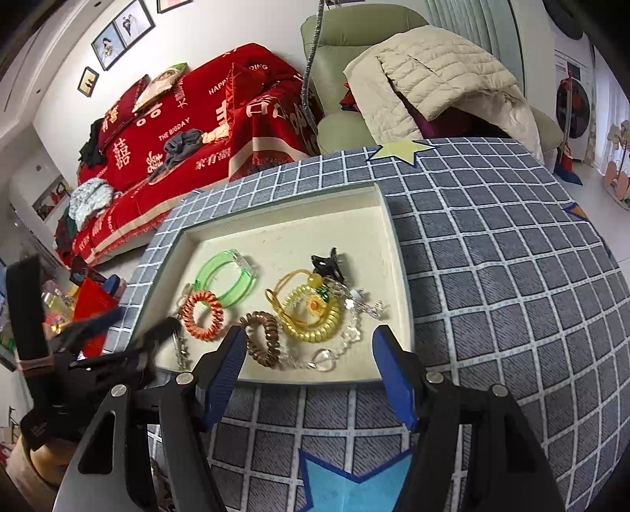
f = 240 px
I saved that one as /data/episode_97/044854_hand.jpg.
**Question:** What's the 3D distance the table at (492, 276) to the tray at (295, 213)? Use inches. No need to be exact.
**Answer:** Close to 9 inches.

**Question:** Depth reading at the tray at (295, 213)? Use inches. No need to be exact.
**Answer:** I'd say 12 inches.

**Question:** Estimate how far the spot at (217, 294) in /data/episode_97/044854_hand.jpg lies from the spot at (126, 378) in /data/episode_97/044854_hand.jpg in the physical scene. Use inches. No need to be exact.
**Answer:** Best guess: 6 inches.

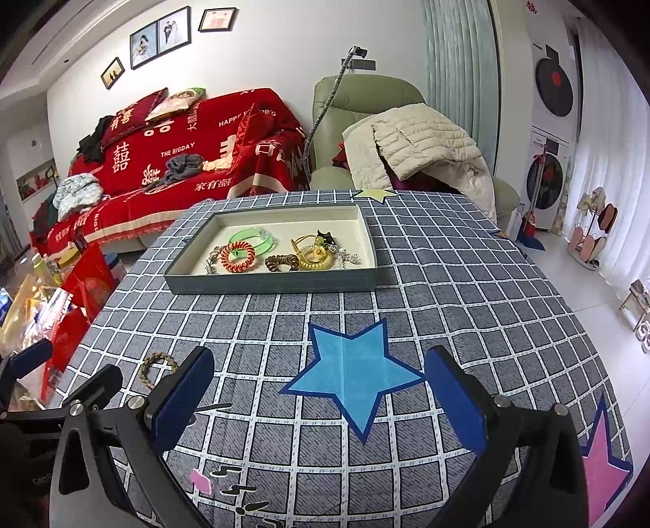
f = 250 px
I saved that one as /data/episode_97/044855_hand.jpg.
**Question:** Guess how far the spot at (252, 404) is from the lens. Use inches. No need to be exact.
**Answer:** 8 inches from the camera.

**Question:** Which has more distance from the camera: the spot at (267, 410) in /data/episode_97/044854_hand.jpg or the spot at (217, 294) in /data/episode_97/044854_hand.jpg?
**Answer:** The spot at (217, 294) in /data/episode_97/044854_hand.jpg is the more distant one.

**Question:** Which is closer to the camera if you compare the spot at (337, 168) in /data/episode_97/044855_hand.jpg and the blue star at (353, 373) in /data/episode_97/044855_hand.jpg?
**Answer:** That's the blue star at (353, 373) in /data/episode_97/044855_hand.jpg.

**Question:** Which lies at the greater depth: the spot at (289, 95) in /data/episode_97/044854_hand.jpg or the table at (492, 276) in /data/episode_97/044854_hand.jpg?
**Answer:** Looks like the spot at (289, 95) in /data/episode_97/044854_hand.jpg.

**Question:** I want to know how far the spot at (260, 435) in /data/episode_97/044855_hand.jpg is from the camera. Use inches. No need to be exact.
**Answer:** Around 7 inches.

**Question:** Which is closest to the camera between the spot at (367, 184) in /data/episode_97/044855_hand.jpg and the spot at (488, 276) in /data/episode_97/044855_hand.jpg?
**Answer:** The spot at (488, 276) in /data/episode_97/044855_hand.jpg is nearer the lens.

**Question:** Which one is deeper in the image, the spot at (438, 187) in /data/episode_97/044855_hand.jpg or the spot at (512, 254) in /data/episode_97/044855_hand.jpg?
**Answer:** Probably the spot at (438, 187) in /data/episode_97/044855_hand.jpg.

